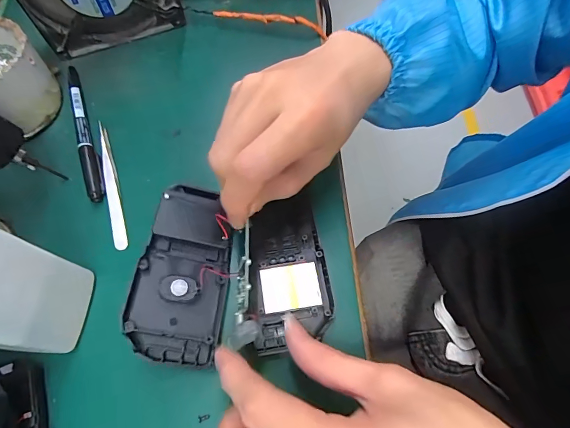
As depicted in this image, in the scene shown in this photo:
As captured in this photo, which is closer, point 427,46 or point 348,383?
point 348,383

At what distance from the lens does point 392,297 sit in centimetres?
41.6

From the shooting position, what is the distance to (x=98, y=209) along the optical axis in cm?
27.4

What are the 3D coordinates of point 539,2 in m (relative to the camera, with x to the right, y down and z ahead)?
(0.198, -0.165, 0.287)

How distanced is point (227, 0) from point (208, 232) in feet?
0.84

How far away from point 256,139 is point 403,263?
28.7 centimetres

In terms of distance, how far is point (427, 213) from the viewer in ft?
1.37

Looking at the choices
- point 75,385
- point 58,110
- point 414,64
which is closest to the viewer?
point 75,385

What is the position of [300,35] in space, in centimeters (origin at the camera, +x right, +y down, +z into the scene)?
(1.4, -16.6, 34.4)

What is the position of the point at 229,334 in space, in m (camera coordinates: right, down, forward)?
(-0.036, 0.078, 0.238)

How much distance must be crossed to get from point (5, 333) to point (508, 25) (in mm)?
408

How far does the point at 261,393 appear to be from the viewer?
0.16m

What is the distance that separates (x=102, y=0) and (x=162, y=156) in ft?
0.46

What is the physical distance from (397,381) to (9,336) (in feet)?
0.63

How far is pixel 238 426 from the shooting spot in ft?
0.59

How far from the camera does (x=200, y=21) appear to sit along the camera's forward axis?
1.145 feet

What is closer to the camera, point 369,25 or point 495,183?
point 369,25

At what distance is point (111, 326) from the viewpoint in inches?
9.63

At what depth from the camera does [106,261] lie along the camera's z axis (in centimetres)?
25.9

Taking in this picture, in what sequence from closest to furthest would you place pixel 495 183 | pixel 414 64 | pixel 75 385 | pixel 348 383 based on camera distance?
1. pixel 348 383
2. pixel 75 385
3. pixel 414 64
4. pixel 495 183

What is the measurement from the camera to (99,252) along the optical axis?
262 millimetres

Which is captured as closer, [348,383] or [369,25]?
[348,383]

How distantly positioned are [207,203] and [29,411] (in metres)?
0.16
